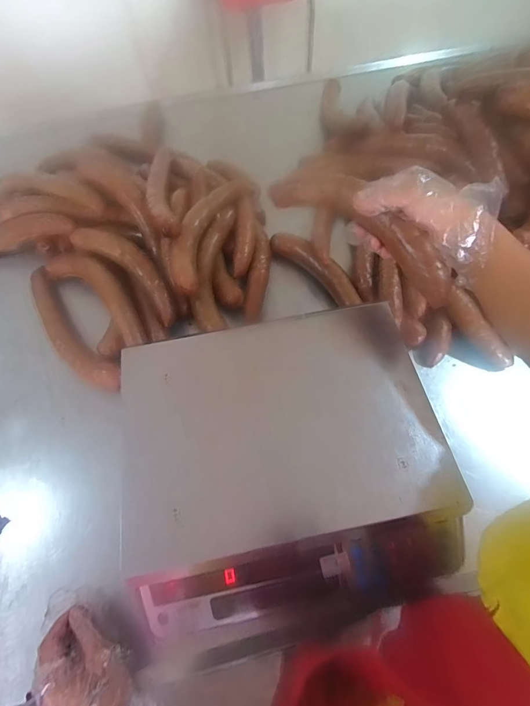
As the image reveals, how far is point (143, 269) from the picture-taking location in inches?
22.21

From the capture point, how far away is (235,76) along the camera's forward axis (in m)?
1.779

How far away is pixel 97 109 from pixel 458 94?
2306 millimetres

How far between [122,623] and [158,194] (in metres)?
0.609

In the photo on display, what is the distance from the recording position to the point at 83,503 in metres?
0.476

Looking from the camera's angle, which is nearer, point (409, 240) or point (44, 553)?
point (409, 240)

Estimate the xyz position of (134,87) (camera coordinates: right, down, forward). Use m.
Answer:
(-0.745, -1.519, 1.990)

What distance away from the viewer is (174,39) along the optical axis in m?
1.709

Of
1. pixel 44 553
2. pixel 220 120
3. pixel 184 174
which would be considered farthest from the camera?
pixel 220 120

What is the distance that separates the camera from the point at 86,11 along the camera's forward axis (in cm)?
170.5

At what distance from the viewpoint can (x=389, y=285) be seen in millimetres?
534

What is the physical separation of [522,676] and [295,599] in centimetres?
24.0

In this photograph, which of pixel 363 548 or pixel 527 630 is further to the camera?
pixel 363 548

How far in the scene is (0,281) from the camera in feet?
2.214

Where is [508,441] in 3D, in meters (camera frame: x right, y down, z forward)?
(0.338, 0.123, 0.482)

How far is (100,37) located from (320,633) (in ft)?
8.442

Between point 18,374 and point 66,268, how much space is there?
19.6cm

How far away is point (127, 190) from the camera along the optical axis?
608 millimetres

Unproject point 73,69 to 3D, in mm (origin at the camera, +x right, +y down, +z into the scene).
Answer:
(-1103, -1635, 2006)

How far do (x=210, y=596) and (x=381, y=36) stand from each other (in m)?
2.754

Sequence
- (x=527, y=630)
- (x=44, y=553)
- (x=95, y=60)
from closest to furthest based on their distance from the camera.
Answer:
(x=527, y=630) → (x=44, y=553) → (x=95, y=60)

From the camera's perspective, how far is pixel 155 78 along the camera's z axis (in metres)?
1.876

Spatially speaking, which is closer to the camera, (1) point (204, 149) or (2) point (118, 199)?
(2) point (118, 199)
